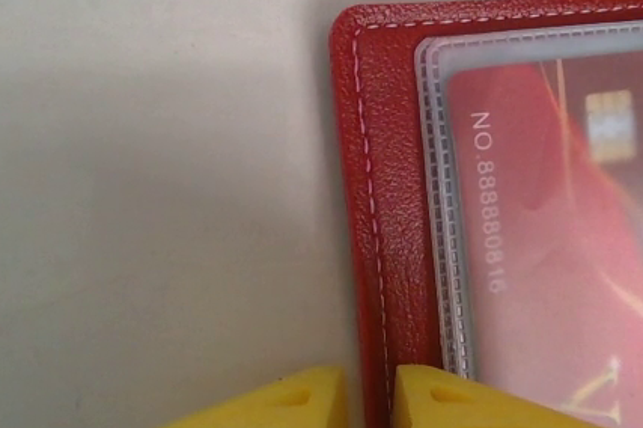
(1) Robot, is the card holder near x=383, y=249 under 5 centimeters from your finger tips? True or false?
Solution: true
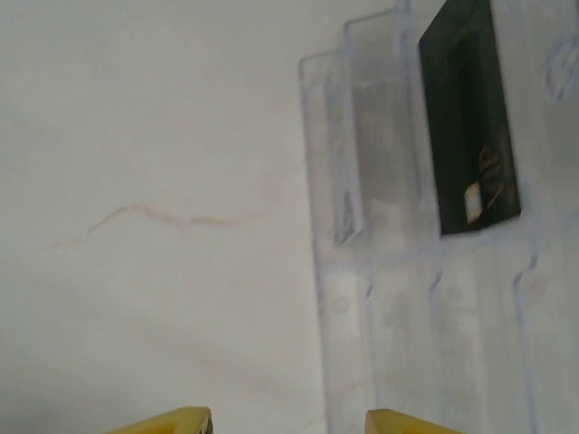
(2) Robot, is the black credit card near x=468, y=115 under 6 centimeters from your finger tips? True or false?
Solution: false
